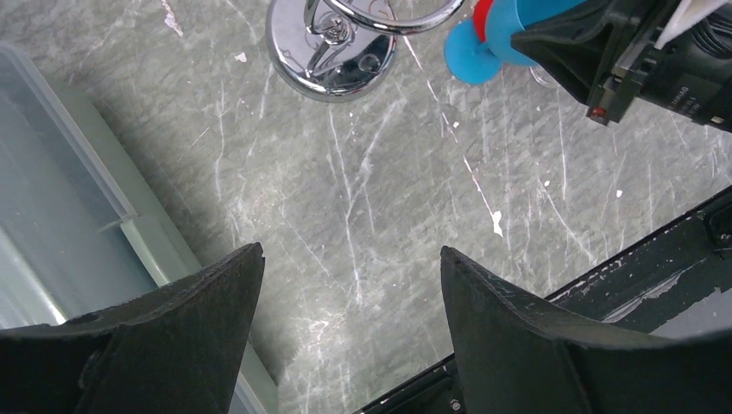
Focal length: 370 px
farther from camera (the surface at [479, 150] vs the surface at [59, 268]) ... The surface at [479, 150].
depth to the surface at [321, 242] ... 17 in.
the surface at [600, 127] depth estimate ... 19 in.
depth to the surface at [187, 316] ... 3 in.
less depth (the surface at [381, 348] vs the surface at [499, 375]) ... The surface at [499, 375].
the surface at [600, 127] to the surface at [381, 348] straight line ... 16 in.
